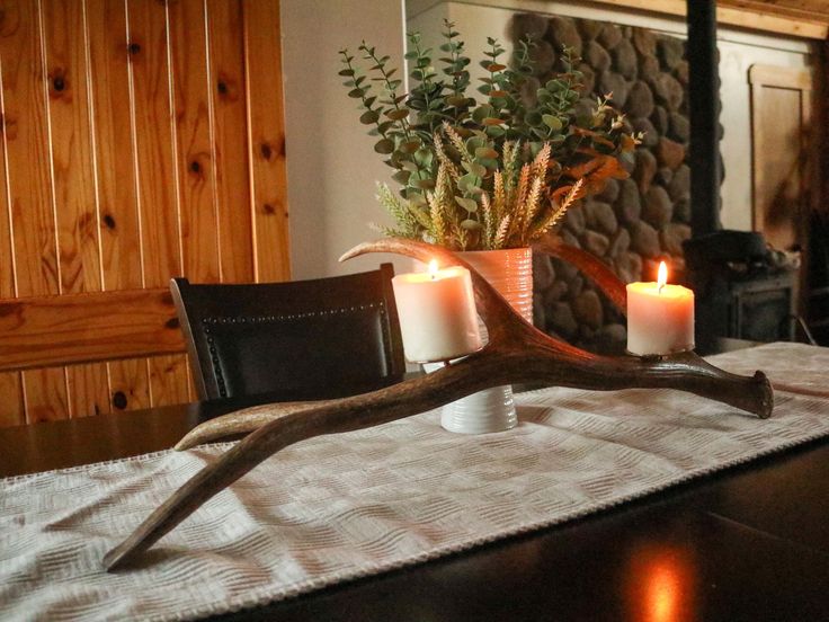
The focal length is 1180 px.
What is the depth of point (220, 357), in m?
1.441
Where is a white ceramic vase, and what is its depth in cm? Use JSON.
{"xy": [522, 300], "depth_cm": 119.9}
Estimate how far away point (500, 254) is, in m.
1.165
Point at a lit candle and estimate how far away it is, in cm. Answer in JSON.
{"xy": [437, 313], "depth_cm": 98.0}
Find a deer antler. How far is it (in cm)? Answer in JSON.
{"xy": [446, 388], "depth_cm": 91.0}
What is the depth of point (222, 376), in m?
1.440
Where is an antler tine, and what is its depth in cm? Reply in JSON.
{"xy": [305, 429], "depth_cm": 85.4}
